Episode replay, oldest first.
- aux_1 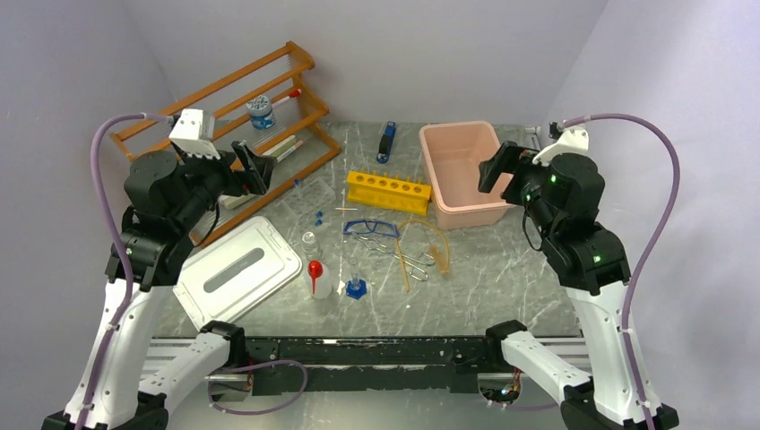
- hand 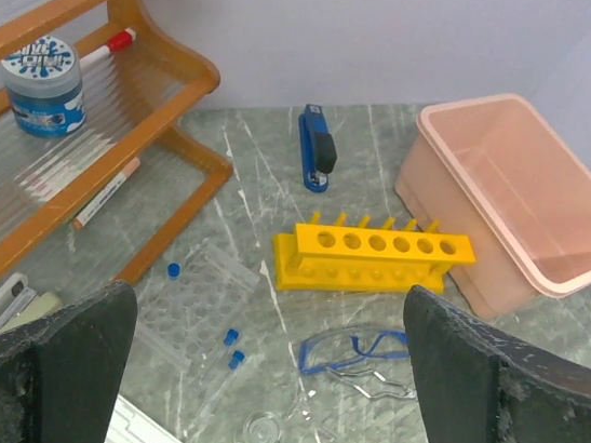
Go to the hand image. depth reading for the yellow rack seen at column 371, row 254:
53.9cm
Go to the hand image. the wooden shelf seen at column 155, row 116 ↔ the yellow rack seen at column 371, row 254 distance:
28.1cm
